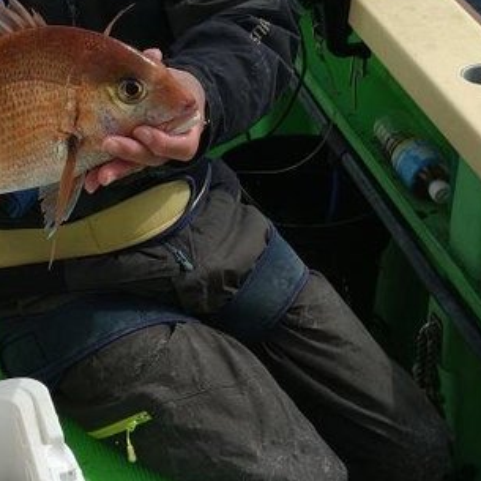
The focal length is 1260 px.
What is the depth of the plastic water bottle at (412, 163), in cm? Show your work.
Edge pixels: (374, 124), (449, 199)
Real size ≈ 27.0 cm
Apparent size = √((449 - 374)² + (199 - 124)²) = 106 px
Depth = focal length · real size / apparent size = 1260 · 27.0 / 106 = 320.9 cm
